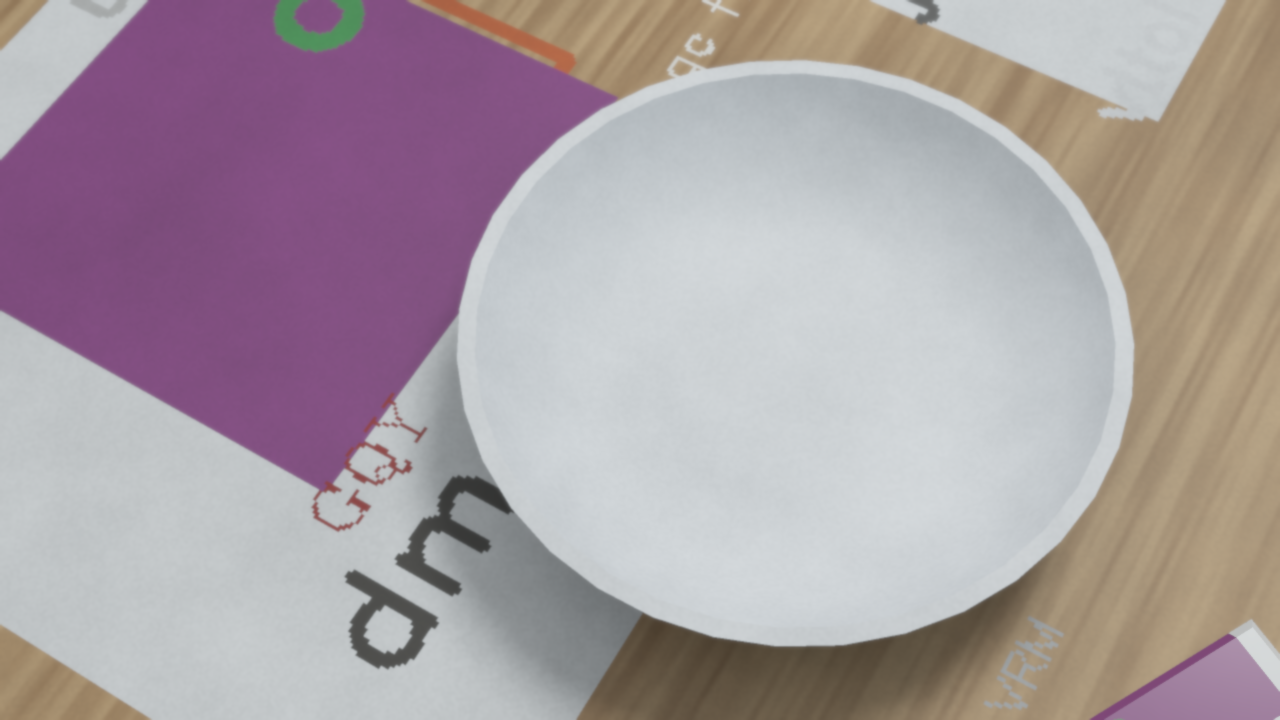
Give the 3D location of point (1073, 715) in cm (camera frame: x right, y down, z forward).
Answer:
(7.0, 5.7, 28.0)

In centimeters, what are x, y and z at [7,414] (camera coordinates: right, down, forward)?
(-11.4, 1.0, 31.4)

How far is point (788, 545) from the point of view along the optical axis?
29.1cm

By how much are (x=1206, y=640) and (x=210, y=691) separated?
164mm

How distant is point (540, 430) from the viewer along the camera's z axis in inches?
11.64

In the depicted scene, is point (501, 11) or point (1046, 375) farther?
point (501, 11)

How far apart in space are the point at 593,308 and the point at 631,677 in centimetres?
6.8

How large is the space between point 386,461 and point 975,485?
4.02 inches

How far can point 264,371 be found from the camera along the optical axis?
0.317 meters

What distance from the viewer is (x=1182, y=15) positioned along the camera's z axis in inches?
13.74

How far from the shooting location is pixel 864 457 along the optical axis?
0.982ft

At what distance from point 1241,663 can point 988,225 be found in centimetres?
16.7

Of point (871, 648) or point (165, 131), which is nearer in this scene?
point (871, 648)

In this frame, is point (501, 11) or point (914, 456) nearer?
point (914, 456)

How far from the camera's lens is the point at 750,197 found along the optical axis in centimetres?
32.4

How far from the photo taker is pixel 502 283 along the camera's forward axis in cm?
30.3

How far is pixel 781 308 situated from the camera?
0.314m
